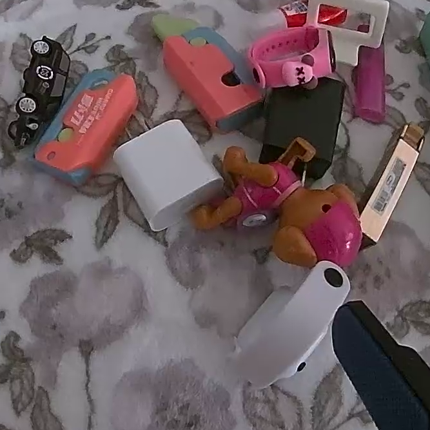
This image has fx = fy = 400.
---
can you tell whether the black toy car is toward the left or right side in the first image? left
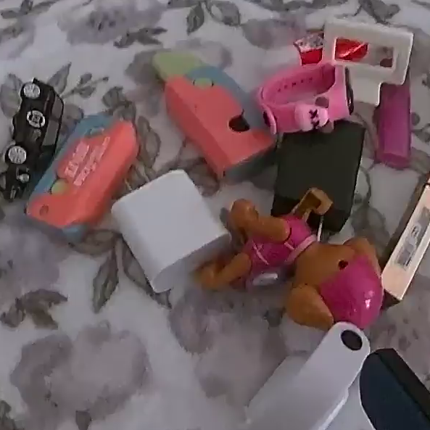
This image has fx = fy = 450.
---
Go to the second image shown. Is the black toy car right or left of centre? left
